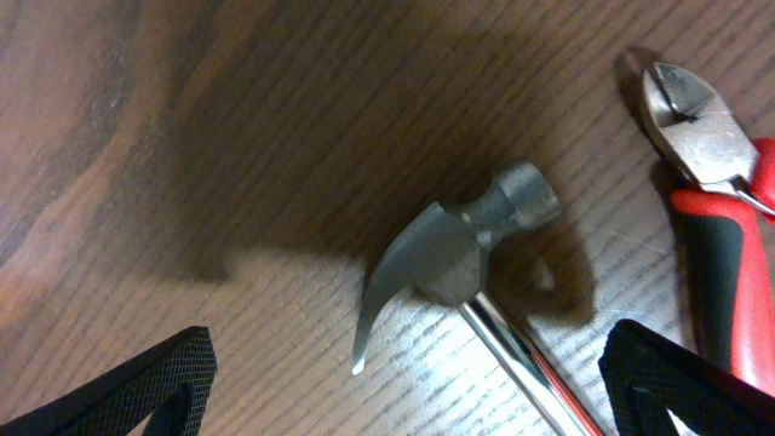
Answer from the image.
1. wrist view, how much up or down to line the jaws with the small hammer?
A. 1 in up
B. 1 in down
A
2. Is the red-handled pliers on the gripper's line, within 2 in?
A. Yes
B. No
B
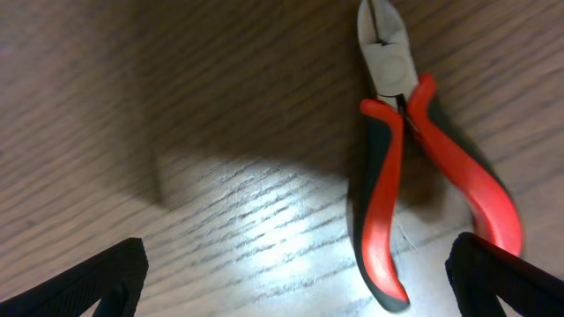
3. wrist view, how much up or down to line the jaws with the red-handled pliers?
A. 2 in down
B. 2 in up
B
